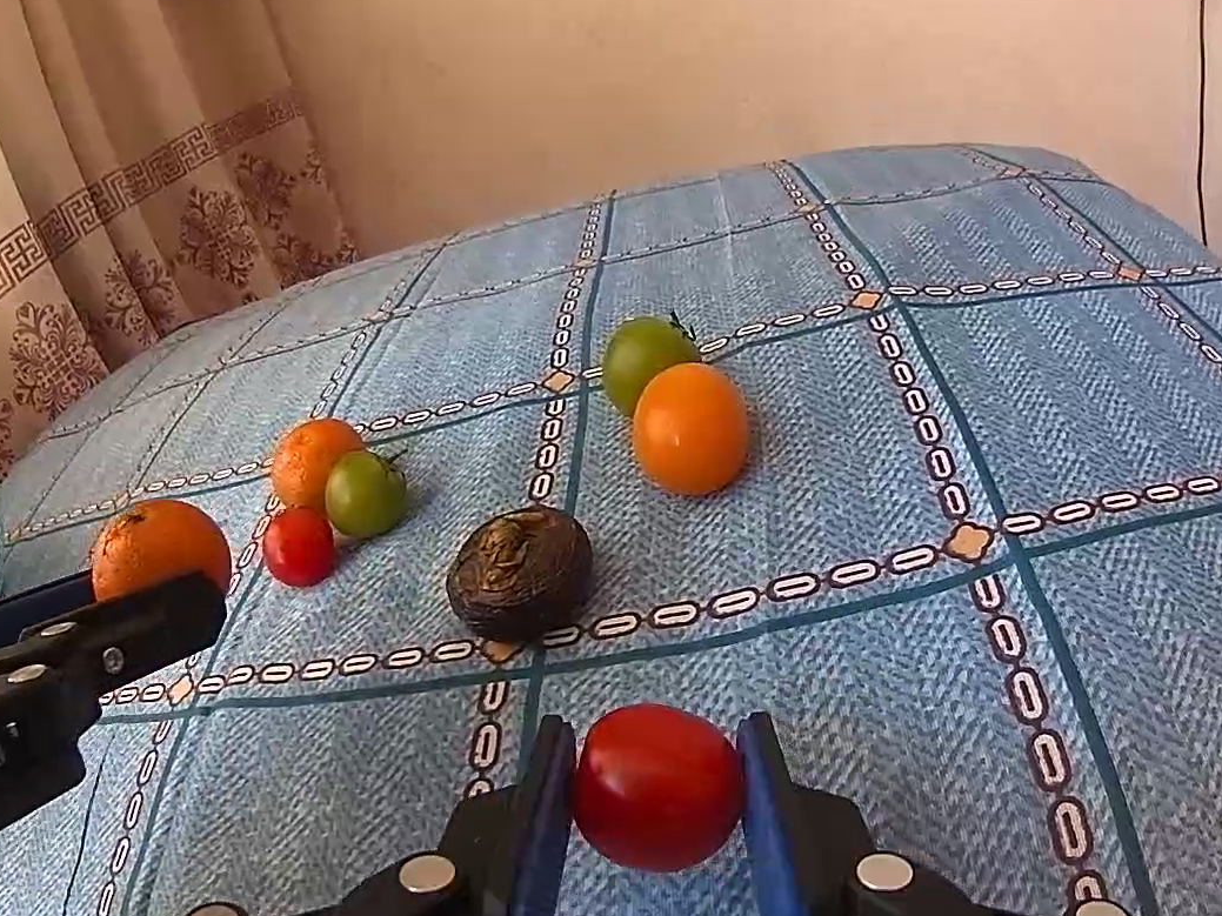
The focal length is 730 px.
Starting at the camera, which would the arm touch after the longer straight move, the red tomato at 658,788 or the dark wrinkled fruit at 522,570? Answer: the dark wrinkled fruit
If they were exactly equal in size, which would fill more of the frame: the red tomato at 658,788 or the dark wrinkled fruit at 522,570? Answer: the red tomato
